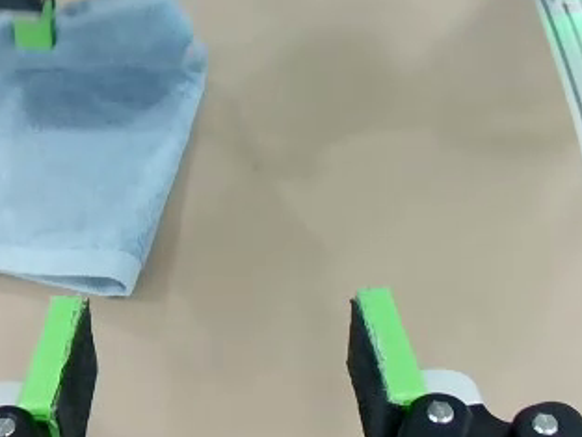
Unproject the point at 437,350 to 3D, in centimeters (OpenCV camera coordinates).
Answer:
(9.1, 8.2, 40.6)

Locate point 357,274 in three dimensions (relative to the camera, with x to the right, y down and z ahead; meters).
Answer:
(0.043, 0.036, 0.427)

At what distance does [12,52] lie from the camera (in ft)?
1.272

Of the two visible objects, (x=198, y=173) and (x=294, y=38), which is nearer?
(x=198, y=173)

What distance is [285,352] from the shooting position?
398mm

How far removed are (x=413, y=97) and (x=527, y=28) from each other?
0.464 feet

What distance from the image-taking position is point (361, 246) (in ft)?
1.432

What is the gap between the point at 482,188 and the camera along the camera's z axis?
1.522 feet

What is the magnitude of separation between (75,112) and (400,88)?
0.799ft

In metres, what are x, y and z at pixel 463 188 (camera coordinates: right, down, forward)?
(0.121, -0.019, 0.463)

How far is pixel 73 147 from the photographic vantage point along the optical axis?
454 mm

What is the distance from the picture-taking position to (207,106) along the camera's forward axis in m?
0.482

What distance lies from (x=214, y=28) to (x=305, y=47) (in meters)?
0.075

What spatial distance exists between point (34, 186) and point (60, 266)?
0.217ft

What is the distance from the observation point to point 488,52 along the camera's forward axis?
528mm

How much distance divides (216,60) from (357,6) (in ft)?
0.436

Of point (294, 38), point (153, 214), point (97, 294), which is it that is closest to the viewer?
point (97, 294)

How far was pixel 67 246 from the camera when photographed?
419 mm

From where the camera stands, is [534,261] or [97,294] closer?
[97,294]

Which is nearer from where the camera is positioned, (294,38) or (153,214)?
(153,214)

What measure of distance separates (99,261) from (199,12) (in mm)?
232

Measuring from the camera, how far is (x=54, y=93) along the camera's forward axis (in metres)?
0.474

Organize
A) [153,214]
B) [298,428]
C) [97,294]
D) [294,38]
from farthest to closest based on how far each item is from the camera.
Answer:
[294,38] > [153,214] > [97,294] > [298,428]
